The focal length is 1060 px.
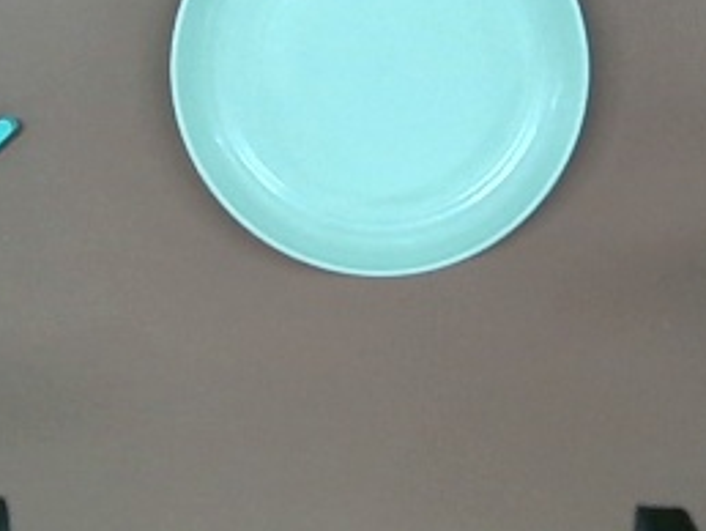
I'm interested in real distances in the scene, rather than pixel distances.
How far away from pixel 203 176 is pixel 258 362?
113 mm

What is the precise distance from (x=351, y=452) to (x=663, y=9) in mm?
286

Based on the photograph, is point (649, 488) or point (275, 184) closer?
point (275, 184)

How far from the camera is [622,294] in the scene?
0.551 meters

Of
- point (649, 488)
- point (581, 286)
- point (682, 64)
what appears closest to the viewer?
point (682, 64)

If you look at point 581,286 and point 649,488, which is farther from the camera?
point 649,488

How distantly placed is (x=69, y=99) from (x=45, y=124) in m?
0.018

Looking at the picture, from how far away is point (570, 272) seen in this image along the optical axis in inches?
21.62

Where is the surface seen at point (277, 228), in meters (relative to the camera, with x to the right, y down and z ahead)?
(-0.037, -0.019, 0.531)

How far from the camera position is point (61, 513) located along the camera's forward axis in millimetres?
611

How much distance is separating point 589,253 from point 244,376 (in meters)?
0.194

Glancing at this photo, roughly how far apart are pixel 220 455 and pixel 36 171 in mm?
182

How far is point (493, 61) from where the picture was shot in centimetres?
51.2

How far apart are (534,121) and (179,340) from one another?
0.220 m

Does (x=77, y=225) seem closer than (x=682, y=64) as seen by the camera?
No

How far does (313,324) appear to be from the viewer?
1.859 ft

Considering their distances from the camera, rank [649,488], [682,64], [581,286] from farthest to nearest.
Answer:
[649,488], [581,286], [682,64]

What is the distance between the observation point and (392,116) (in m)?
0.524

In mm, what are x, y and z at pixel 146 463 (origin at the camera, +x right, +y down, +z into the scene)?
(-112, 107, 598)

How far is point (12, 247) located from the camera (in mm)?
562

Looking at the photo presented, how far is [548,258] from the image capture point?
0.547 meters

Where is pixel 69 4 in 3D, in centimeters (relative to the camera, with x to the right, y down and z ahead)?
(-14.0, -12.9, 51.8)

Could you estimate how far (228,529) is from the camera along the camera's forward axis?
609mm
